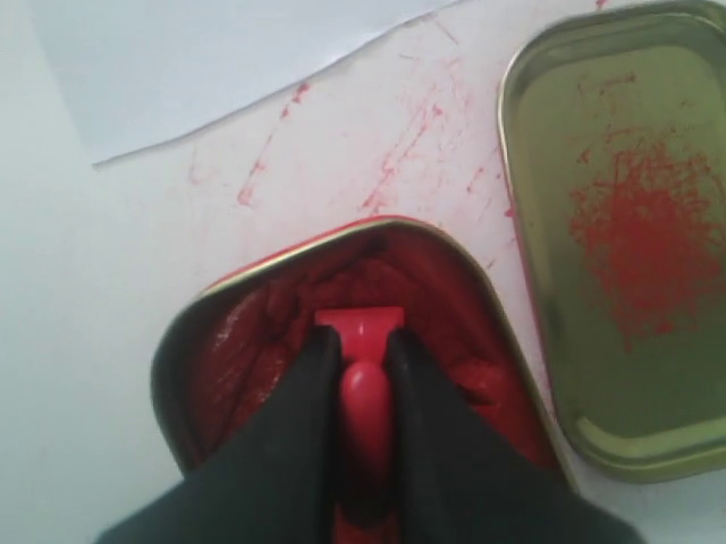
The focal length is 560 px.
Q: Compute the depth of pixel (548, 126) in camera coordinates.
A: It's about 169 millimeters away.
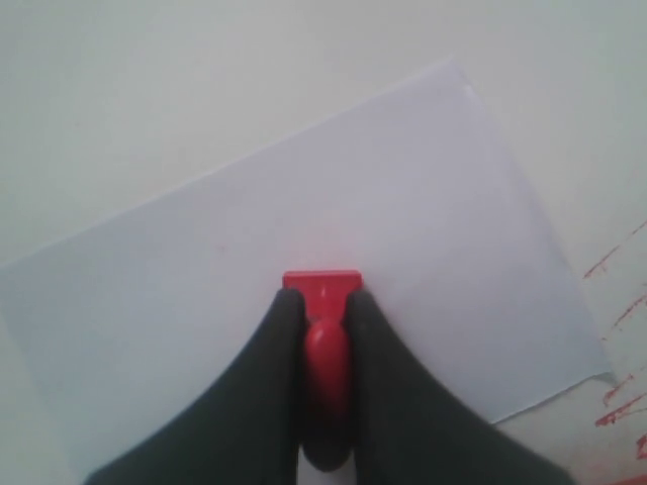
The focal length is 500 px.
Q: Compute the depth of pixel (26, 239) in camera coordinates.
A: It's about 126 millimeters away.
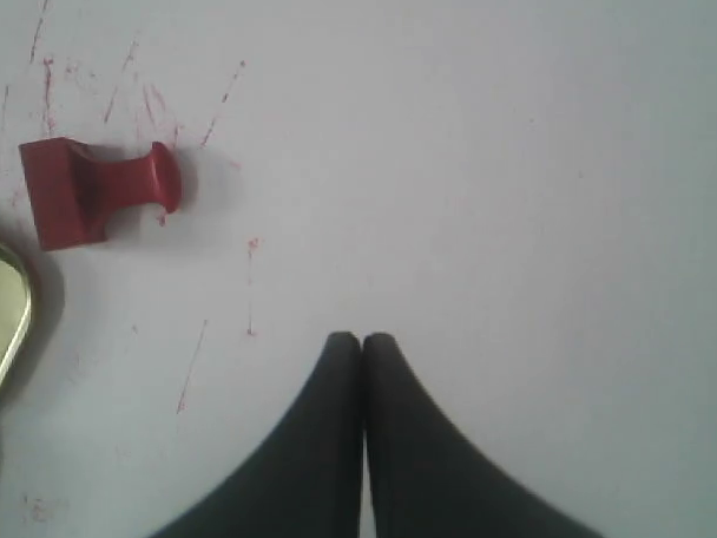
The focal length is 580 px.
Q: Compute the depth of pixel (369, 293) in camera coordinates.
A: It's about 240 millimeters away.
